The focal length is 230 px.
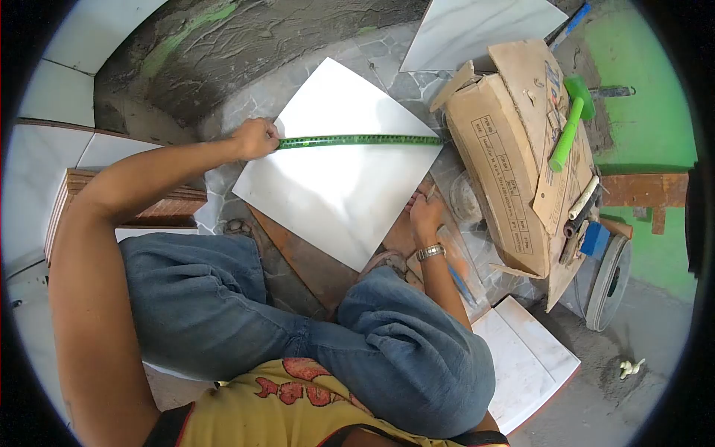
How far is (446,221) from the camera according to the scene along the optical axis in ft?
1.914

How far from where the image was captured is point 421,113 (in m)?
0.524

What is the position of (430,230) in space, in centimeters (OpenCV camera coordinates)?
(15.0, 1.6, 43.9)

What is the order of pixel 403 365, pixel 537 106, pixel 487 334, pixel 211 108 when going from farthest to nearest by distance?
pixel 487 334
pixel 211 108
pixel 537 106
pixel 403 365

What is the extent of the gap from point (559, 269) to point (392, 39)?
27.79 inches

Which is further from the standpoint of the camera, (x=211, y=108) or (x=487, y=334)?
(x=487, y=334)

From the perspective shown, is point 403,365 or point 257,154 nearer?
point 403,365

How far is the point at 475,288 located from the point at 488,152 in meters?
0.447

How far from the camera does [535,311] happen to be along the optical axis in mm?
747

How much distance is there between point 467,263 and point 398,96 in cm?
50.3

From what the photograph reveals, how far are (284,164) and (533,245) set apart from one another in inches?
22.10

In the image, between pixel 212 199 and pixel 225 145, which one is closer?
pixel 225 145

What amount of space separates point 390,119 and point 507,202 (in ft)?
1.050

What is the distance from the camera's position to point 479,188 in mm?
427

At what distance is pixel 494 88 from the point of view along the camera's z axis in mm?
268

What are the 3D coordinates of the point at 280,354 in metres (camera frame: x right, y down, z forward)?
(-0.132, 0.236, 0.347)

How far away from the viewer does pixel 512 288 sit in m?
0.673

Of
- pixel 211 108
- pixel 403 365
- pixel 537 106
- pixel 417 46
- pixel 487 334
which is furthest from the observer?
pixel 487 334

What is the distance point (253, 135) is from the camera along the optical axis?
35.7 centimetres

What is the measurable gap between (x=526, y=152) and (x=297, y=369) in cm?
49.0

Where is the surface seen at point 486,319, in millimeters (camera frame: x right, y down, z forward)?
(445, 326, 629)

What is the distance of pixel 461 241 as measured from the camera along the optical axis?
1.975 ft

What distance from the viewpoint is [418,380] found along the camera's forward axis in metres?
0.162
